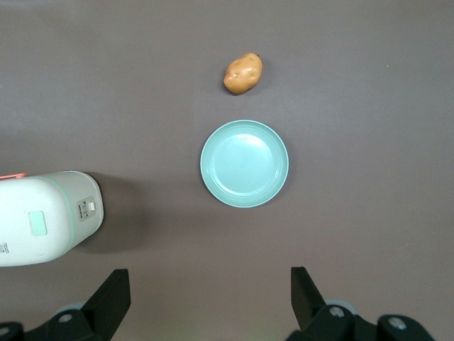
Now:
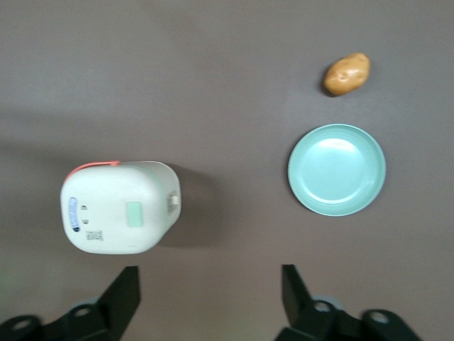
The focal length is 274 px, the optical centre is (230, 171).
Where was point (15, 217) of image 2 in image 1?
out of view
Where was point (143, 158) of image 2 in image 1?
[63, 169]
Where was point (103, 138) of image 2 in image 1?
[20, 152]
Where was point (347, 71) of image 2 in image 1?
[239, 70]
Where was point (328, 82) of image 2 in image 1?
[225, 81]
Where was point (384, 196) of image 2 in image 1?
[294, 184]
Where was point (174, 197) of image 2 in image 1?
[90, 204]
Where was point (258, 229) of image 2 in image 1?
[181, 227]
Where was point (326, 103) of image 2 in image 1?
[231, 101]
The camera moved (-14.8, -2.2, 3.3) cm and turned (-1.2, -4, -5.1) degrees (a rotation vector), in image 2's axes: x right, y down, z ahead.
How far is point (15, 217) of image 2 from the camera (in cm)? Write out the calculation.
In image 1: out of view, so can't triangulate
Depth ≈ 71.1 cm
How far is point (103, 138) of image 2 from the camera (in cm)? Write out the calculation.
In image 1: (20, 152)
Lens distortion: small
With the camera's turn undone = (20, 152) rotated by (1.2, 4, 5.1) degrees = (51, 130)
Disparity in x = 51 - 103 = -52 px
Pixels from centre = 51 - 230 = -179 px
Depth = (focal length · move right - pixels from centre · move ahead) / disparity = (274 · (-14.8) - (-179) · 3.3) / (-52) = (-4055.2 - (-590.7)) / (-52) = -3464.5 / (-52) = 66.6 cm
